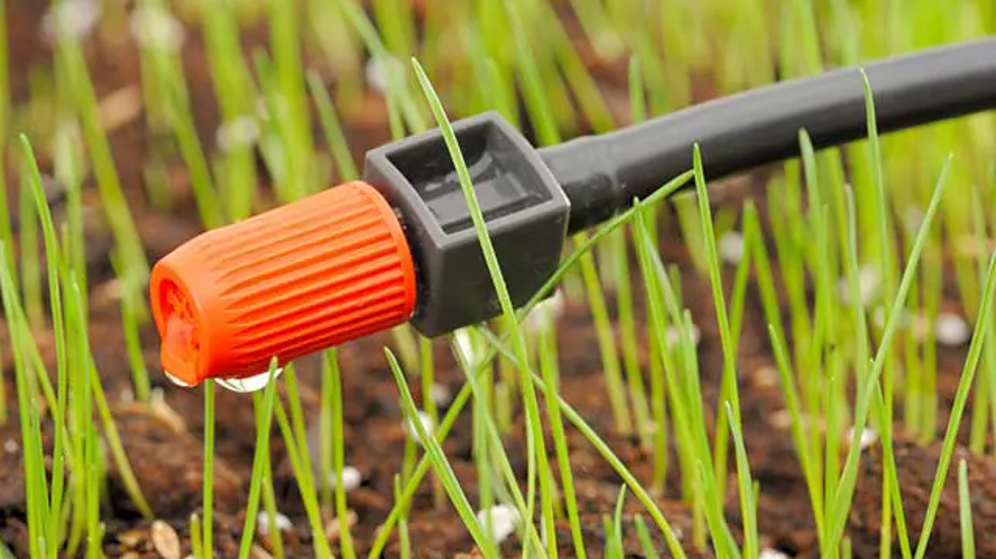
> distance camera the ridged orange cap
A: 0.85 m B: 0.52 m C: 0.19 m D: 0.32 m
C
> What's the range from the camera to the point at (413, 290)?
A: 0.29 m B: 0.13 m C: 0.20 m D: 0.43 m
C
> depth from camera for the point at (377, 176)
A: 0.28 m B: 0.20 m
B
